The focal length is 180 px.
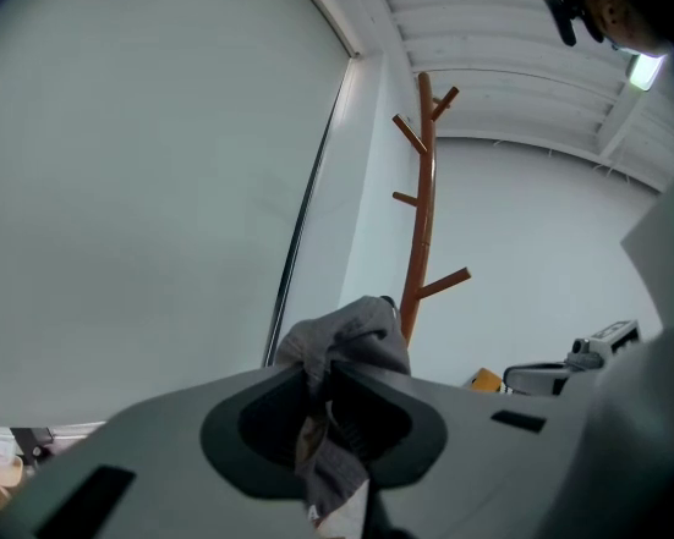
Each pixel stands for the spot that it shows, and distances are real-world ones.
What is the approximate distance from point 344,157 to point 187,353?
2.979ft

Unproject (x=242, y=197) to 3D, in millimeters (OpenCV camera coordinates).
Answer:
(-278, -220, 490)

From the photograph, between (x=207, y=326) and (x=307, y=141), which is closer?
(x=207, y=326)

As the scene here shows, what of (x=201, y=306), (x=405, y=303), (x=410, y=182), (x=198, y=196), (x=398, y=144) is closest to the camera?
(x=405, y=303)

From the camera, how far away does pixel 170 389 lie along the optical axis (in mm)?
351

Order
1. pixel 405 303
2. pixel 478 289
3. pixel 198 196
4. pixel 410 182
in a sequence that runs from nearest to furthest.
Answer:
pixel 405 303
pixel 198 196
pixel 478 289
pixel 410 182

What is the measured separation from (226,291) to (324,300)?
0.340m

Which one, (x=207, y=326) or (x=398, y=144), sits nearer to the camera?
(x=207, y=326)

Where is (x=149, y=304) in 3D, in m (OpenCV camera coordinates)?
(-0.439, 0.082, 0.305)

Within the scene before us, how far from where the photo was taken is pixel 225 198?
0.443m

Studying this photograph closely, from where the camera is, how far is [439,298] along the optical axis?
1366 millimetres

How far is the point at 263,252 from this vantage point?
610mm

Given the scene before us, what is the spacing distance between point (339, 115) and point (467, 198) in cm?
124.8

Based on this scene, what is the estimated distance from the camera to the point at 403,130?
30.5 centimetres

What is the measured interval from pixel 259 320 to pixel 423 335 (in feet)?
4.145

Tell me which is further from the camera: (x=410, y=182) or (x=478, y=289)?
(x=410, y=182)

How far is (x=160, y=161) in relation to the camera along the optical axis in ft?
0.884

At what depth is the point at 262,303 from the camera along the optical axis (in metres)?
0.649

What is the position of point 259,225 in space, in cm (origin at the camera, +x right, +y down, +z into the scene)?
(-25.4, -14.9, 57.2)

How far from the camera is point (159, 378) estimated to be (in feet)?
1.067

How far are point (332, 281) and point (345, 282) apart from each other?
0.050 meters

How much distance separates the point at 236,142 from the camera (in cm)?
42.1

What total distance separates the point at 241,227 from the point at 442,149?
1.912m
